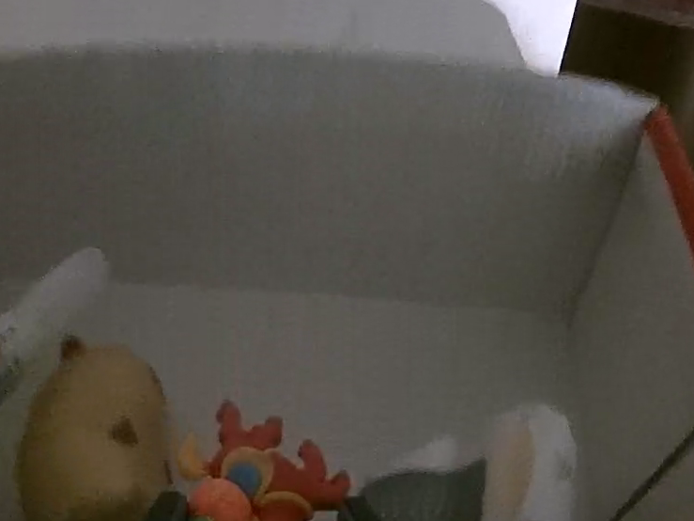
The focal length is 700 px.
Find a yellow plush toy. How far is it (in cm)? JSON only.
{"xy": [91, 466], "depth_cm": 19.1}
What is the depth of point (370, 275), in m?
0.269
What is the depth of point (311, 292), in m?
0.280
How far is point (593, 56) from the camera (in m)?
1.801
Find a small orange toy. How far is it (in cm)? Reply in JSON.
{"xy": [253, 500], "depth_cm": 14.7}
